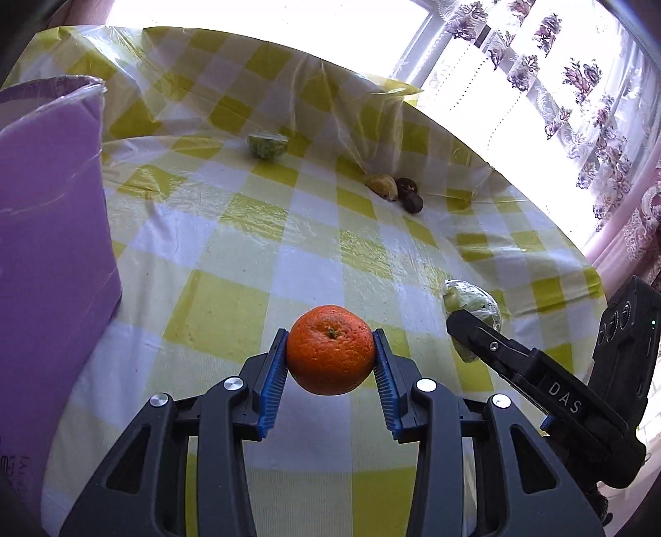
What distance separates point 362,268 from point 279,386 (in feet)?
0.540

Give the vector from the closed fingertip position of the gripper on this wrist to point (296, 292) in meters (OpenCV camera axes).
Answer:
(-0.026, -0.022, 0.055)

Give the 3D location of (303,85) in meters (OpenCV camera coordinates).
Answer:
(-0.047, -0.304, 0.327)

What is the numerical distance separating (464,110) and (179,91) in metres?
0.548

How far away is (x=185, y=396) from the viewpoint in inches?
4.04

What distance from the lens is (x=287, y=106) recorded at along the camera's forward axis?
0.348 meters

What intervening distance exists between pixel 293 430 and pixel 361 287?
13.5cm

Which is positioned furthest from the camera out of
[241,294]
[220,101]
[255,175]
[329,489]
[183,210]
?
[220,101]

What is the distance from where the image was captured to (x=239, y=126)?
1.111ft

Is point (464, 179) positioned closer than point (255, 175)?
No

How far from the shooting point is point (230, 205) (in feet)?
0.724

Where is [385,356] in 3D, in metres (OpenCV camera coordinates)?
(0.022, 0.034, 0.099)

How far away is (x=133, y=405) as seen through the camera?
8.4 cm

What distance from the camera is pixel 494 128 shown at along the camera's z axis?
0.431 metres

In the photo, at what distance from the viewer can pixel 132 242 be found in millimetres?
143

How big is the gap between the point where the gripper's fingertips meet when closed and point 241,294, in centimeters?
7.1

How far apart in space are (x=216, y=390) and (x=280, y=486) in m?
0.069

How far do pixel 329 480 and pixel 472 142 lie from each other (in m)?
0.637

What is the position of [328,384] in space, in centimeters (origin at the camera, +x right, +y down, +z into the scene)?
(-0.2, 4.6, 9.8)

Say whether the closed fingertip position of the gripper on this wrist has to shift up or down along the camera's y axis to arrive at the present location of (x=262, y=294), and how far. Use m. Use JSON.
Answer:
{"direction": "up", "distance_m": 0.021}

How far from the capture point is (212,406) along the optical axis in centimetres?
6.5

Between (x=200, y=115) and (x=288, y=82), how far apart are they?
0.150 meters

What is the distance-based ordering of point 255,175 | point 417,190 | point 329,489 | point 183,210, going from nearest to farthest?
1. point 329,489
2. point 183,210
3. point 255,175
4. point 417,190

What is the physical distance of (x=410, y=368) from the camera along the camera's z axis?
9.0cm

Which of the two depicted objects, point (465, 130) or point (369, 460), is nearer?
point (369, 460)

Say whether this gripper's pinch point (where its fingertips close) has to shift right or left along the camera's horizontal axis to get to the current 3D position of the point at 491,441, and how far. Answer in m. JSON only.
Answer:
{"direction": "right", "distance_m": 0.047}

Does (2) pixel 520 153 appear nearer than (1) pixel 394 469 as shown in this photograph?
No
